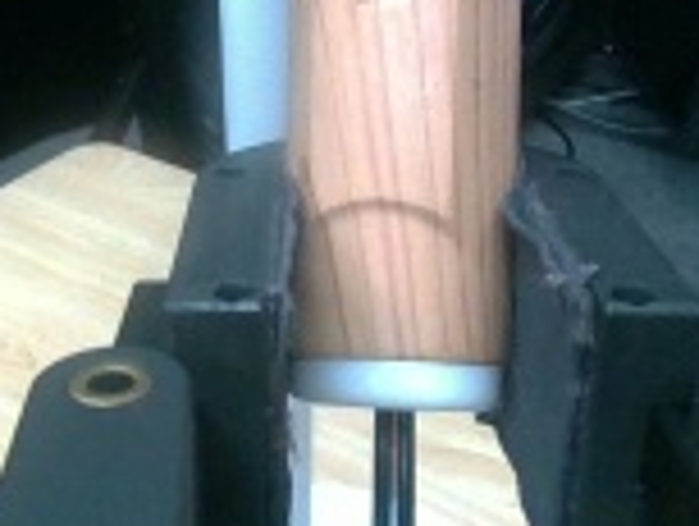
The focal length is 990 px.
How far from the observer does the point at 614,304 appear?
0.078 m

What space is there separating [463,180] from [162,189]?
58.1cm

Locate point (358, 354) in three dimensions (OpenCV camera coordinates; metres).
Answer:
(0.001, 0.009, 0.097)

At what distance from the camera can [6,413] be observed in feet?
1.568

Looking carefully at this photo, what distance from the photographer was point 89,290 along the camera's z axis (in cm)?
56.6

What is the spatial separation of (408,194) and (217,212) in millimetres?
19

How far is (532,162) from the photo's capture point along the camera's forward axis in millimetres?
109

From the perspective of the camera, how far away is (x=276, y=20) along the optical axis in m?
0.195

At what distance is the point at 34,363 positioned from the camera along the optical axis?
0.513 metres

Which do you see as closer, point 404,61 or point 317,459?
point 404,61

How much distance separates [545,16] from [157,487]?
6.844 ft

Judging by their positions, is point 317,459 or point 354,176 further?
point 317,459

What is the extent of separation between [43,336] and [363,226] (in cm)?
46.9

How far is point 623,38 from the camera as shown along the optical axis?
2058mm

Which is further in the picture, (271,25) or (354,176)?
(271,25)

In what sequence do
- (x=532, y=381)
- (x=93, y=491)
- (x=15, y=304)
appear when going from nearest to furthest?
(x=93, y=491) < (x=532, y=381) < (x=15, y=304)

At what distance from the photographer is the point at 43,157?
1751mm

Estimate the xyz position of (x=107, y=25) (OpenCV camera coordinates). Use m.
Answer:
(-0.448, -0.440, 1.784)

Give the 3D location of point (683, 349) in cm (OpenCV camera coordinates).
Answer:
(2.5, 0.6, 7.8)

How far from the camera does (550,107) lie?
6.715 ft

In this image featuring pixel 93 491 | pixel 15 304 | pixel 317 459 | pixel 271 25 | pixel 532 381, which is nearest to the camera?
pixel 93 491

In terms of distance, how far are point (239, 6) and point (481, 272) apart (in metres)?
0.117

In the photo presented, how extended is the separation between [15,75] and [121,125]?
0.202 m
